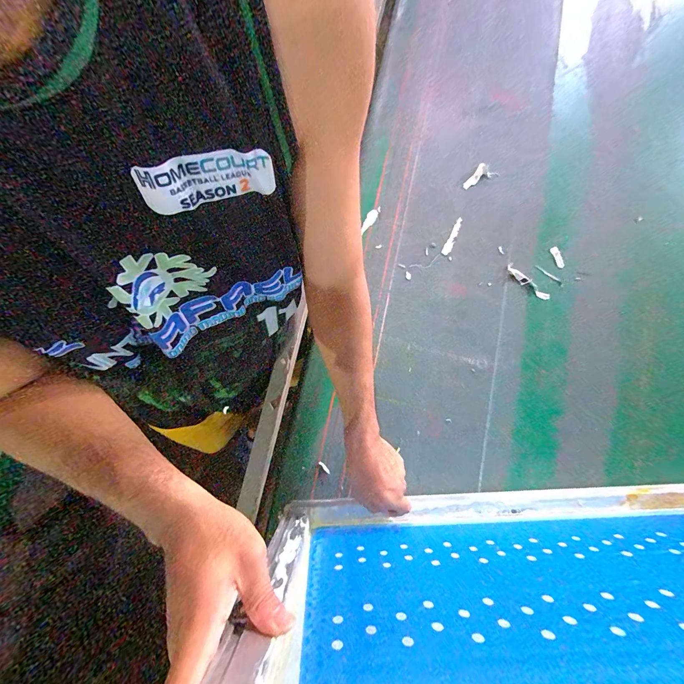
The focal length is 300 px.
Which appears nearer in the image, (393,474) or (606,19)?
(393,474)

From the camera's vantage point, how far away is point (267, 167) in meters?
0.221

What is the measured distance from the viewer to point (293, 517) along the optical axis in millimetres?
434

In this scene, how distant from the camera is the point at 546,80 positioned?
0.666m

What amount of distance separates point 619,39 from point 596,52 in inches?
1.41

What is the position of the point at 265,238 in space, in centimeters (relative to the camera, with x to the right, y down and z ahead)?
(-7.3, -9.8, 28.8)

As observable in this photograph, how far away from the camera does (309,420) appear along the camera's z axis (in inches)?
21.47

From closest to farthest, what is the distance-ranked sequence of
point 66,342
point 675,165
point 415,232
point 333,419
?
point 66,342 → point 333,419 → point 415,232 → point 675,165

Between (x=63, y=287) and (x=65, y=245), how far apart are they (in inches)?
1.27

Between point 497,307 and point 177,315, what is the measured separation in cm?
53.5

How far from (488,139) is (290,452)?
0.763 meters

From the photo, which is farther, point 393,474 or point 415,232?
point 415,232

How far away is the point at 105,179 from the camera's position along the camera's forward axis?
0.221 m

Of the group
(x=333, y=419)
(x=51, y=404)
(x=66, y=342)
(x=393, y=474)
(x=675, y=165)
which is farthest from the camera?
(x=675, y=165)

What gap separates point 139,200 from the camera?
0.778ft

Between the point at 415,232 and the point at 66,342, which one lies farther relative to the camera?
the point at 415,232

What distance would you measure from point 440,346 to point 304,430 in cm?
29.2

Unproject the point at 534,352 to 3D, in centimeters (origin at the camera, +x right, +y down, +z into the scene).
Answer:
(34.9, 1.9, 55.0)

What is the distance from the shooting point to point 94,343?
27.7 cm

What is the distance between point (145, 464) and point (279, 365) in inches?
11.67

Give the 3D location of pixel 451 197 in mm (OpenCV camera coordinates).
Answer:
(224, -296, 623)

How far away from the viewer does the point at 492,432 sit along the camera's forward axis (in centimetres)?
53.8

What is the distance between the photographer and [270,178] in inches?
8.99
